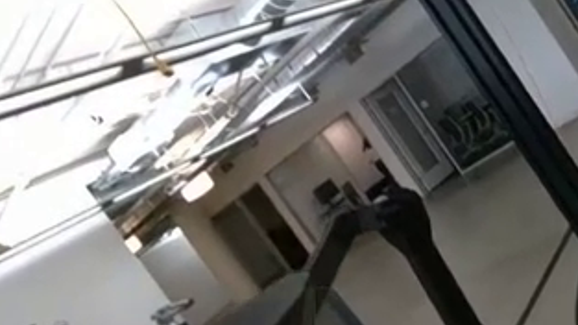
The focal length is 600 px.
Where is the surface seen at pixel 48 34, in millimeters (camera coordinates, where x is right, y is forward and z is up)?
(-1359, 3734, 735)

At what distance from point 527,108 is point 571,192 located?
0.11m

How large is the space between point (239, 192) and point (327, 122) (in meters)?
1.02

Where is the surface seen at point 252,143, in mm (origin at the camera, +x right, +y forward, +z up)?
(-306, 5546, 169)

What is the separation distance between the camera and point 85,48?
409.1cm

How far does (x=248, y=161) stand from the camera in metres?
5.54

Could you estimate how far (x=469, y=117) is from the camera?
5.26 metres

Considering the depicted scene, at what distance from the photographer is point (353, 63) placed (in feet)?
17.80

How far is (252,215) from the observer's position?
5410 millimetres

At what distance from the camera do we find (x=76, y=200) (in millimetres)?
5403

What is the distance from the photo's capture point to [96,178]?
17.691 feet

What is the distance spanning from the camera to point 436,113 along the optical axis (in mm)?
5314

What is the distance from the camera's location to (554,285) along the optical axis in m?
3.14

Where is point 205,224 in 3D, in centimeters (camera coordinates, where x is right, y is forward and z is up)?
(-70.8, 545.4, -55.7)
